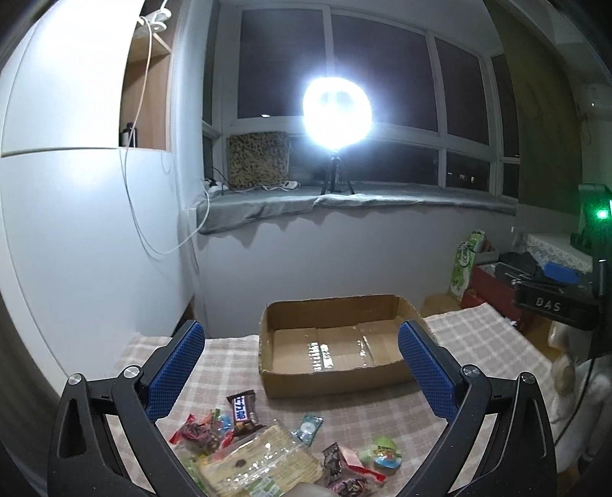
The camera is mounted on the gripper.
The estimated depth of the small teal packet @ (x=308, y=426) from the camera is 23.7 cm.
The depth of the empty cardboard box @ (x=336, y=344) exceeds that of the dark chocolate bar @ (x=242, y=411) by 14.8 cm.
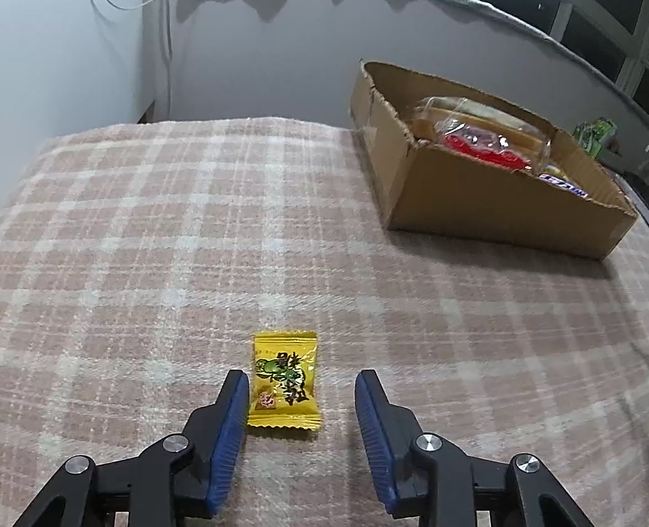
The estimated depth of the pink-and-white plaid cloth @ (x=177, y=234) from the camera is 17.8 cm.
